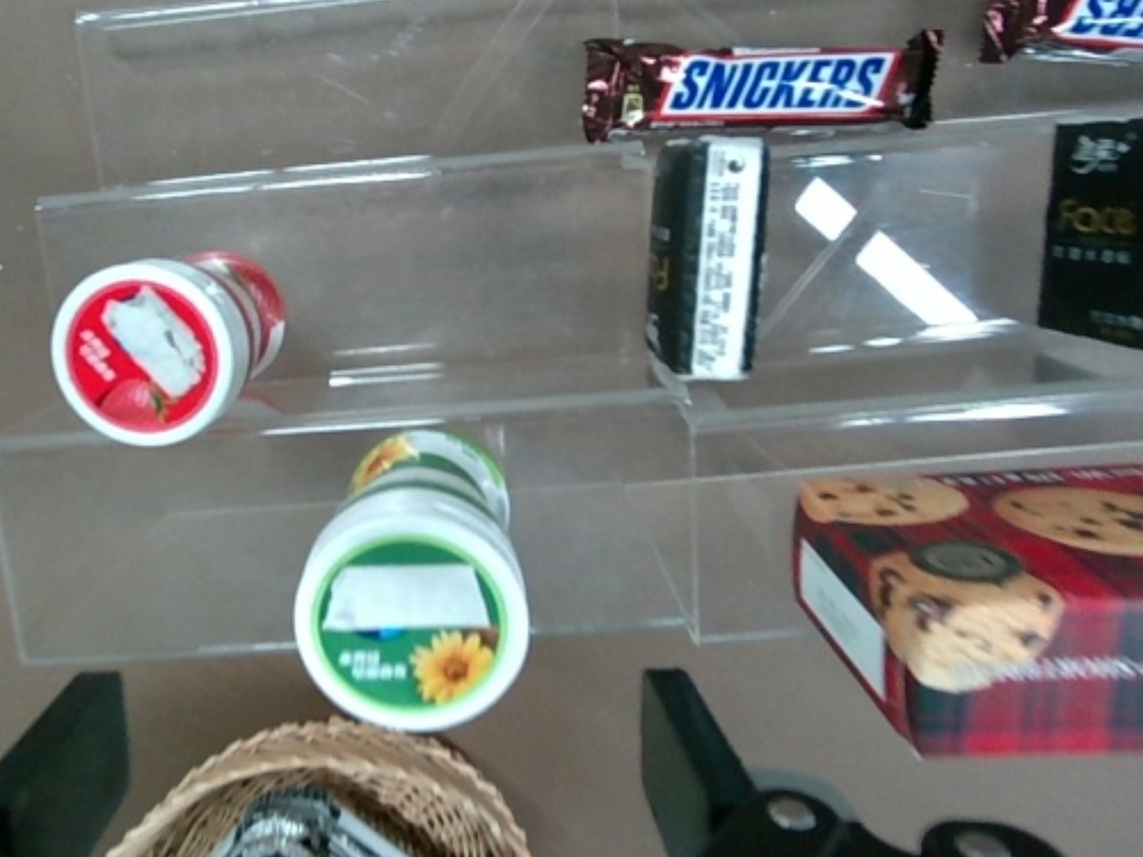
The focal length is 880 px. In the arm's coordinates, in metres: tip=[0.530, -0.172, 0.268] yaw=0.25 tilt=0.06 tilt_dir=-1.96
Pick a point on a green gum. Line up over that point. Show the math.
Green gum: at (412, 615)
Where the gripper would land: (408, 571)
Error right in the image: about 0.000 m
Error up in the image: about -0.010 m
Image right, in the arm's axes = (cos(yaw), sin(yaw)) = (cos(0.25), sin(0.25)) = (0.969, 0.247)
Image up, in the arm's axes = (-sin(yaw), cos(yaw)) = (-0.247, 0.969)
Move = error right * image right + error up * image up = 0.000 * (0.969, 0.247) + (-0.010) * (-0.247, 0.969) = (0.002, -0.010) m
Target = tip + move = (0.530, -0.172) + (0.002, -0.010) = (0.532, -0.182) m
Distance to move = sqrt(0.002^2 + (-0.010)^2) = 0.010 m
Lined up before moving (within 0.02 m)? 0.010 < 0.02, so yes
